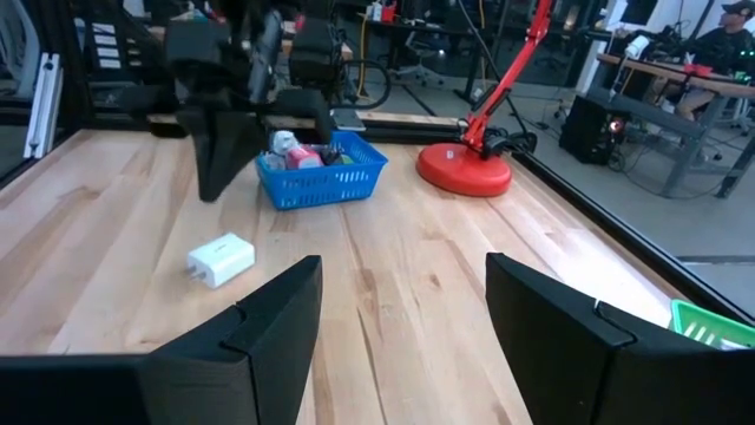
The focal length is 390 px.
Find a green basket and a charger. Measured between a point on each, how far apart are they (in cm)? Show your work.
Green basket: at (698, 324), depth ~ 30.3 cm
Charger: at (221, 259), depth ~ 33.3 cm
Gap across the image ~ 39.5 cm
Depth gap = 33.3 - 30.3 = 3.0 cm
Straight-line distance = sqrt(gap across the image**2 + depth gap**2) = sqrt(39.5**2 + 3.0**2) = 39.6 cm
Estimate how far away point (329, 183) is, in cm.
45.7
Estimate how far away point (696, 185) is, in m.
2.98
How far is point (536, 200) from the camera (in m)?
0.57
